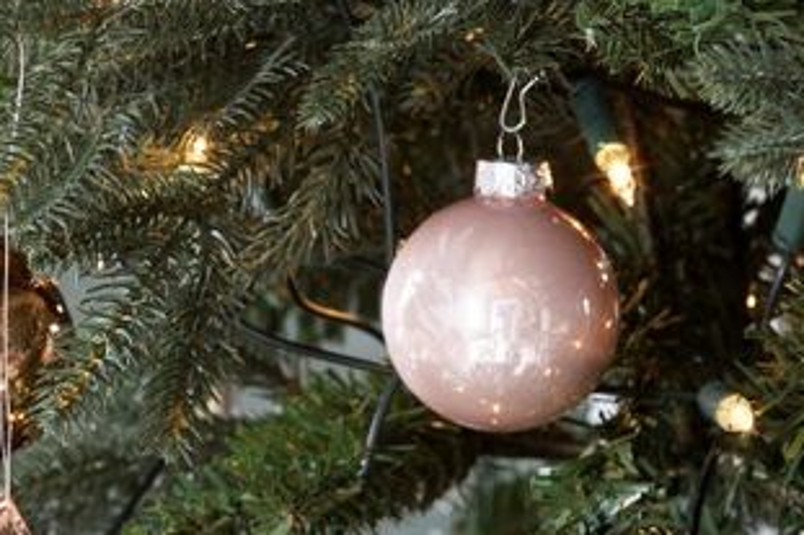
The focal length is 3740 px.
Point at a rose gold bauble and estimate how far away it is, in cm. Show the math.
Pixel: (500, 306)
Opposite edges: (484, 427), (520, 164)
Size in pixels = sqrt((520 - 484)^2 + (427 - 164)^2) = 265 px
True size: about 6.6 cm
Distance from the camera = focal length * true size / size in pixels = 3740 * 6.6 / 265 = 93.1 cm
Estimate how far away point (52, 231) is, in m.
0.94
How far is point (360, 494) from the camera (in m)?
1.03
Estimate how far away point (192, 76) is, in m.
0.97
